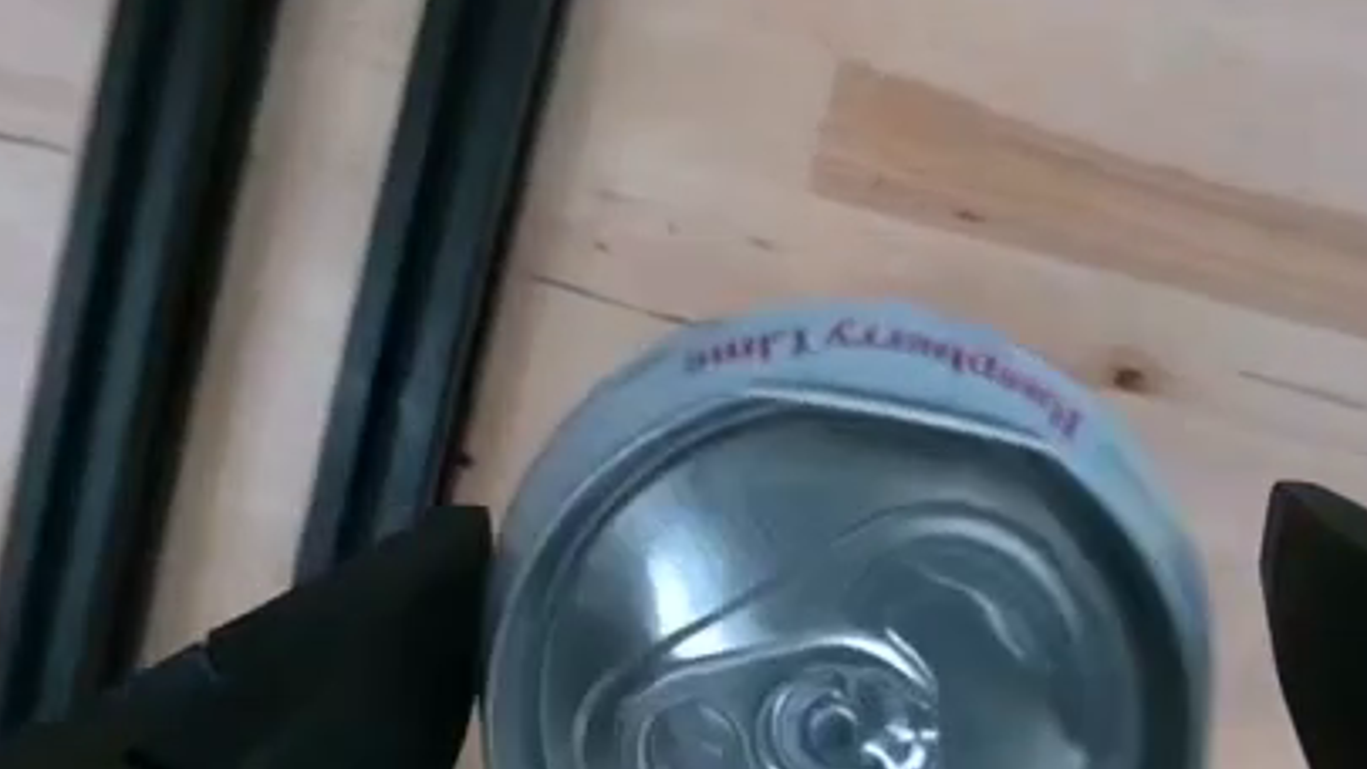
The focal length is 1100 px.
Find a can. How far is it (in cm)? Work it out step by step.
Location: (845, 689)
Opposite edges: (494, 634), (1206, 634)
Apparent size = 1206 - 494 = 712 px
Real size: about 6.1 cm
Depth = focal length * real size / apparent size = 1100 * 6.1 / 712 = 9.4 cm
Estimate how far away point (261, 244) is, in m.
0.196
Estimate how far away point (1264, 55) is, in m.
0.188
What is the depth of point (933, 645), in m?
0.093
